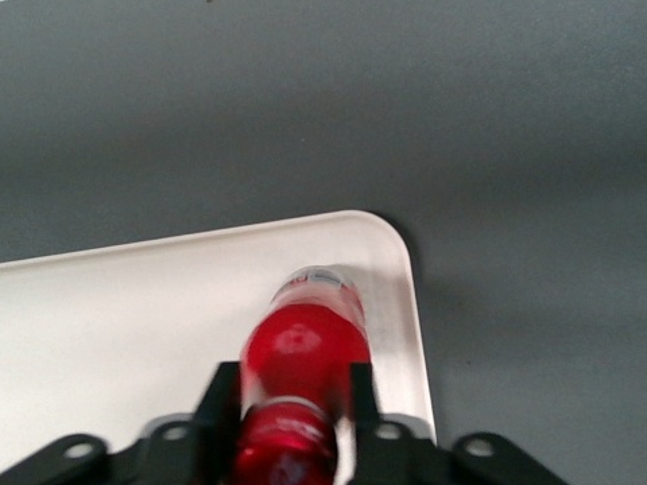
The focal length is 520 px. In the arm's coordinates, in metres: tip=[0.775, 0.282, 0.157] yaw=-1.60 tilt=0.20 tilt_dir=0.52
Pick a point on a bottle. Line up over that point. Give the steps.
Bottle: pixel (305, 354)
Going straight down, the gripper lands at: (286, 391)
Error right in the image ~ 0.006 m
Error up in the image ~ 0.012 m
Image right, in the arm's axes = (cos(yaw), sin(yaw)) = (cos(-1.60), sin(-1.60)) = (-0.029, -1.000)
Image up, in the arm's axes = (-sin(yaw), cos(yaw)) = (1.000, -0.029)
Move = error right * image right + error up * image up = 0.006 * (-0.029, -1.000) + 0.012 * (1.000, -0.029) = (0.012, -0.006) m
Target = tip + move = (0.775, 0.282) + (0.012, -0.006) = (0.787, 0.276) m
Distance to move = sqrt(0.012**2 + (-0.006)**2) = 0.013 m
Lined up to begin with (within 0.02 m)? 0.013 < 0.02, so yes
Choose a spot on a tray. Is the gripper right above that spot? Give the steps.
Tray: pixel (57, 336)
Going straight down, the gripper lands at: (286, 391)
Error right in the image ~ -0.180 m
Error up in the image ~ -0.015 m, ignoring height (the point only appears above the landing spot because of the viewpoint)
Image right, in the arm's axes = (cos(yaw), sin(yaw)) = (cos(-1.60), sin(-1.60)) = (-0.029, -1.000)
Image up, in the arm's axes = (-sin(yaw), cos(yaw)) = (1.000, -0.029)
Move = error right * image right + error up * image up = -0.180 * (-0.029, -1.000) + (-0.015) * (1.000, -0.029) = (-0.010, 0.180) m
Target = tip + move = (0.775, 0.282) + (-0.010, 0.180) = (0.765, 0.462) m
Distance to move = sqrt((-0.010)**2 + 0.180**2) = 0.180 m
Lined up (within 0.02 m)? 0.180 >= 0.02, so no
